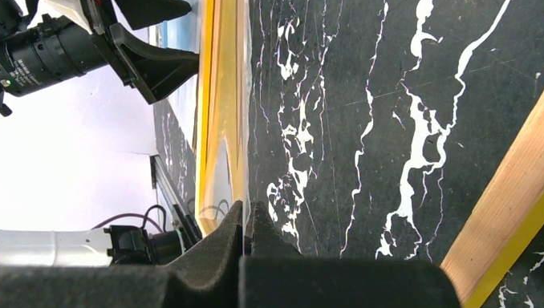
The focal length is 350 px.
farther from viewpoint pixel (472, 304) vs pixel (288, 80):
pixel (288, 80)
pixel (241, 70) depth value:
33.9cm
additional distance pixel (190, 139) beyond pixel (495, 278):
36.6cm
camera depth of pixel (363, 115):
19.8cm
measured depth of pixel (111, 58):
34.5cm
